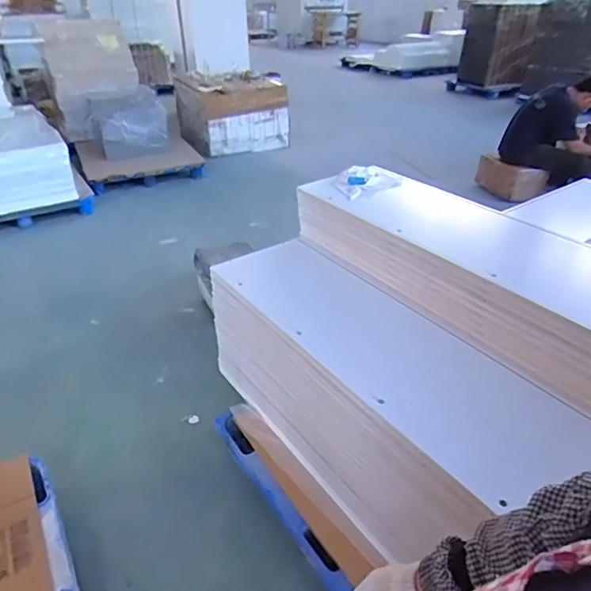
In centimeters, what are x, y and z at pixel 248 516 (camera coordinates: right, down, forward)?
(-15.4, 72.4, 154.8)

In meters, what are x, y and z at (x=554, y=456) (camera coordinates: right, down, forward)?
(0.642, 0.400, 1.176)

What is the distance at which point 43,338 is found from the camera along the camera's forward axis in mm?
2299

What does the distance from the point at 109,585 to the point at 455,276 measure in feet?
4.291

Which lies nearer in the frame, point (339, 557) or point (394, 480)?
point (394, 480)

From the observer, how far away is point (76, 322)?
97.45 inches

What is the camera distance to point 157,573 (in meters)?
1.389

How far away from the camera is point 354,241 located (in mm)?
1619

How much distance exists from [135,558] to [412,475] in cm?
90.7

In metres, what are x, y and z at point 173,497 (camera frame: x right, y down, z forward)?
(-0.407, 0.678, 1.586)

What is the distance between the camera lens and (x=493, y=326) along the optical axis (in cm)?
124.3

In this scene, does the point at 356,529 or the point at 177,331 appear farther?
the point at 177,331

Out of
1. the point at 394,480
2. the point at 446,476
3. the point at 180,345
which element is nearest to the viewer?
the point at 446,476

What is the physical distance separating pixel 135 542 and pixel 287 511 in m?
0.477

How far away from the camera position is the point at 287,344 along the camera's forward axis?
1.381 metres

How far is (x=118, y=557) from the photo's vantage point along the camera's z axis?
1409 mm

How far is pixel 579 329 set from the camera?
1038 millimetres

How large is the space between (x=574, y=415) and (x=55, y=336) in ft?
7.188

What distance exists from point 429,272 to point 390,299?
19.6 cm

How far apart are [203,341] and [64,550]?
1.270 metres

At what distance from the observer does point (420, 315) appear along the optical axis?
4.781 feet

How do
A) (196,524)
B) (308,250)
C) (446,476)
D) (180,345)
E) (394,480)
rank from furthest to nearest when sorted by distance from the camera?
(180,345)
(308,250)
(196,524)
(394,480)
(446,476)

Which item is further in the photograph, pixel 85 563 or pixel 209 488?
pixel 209 488
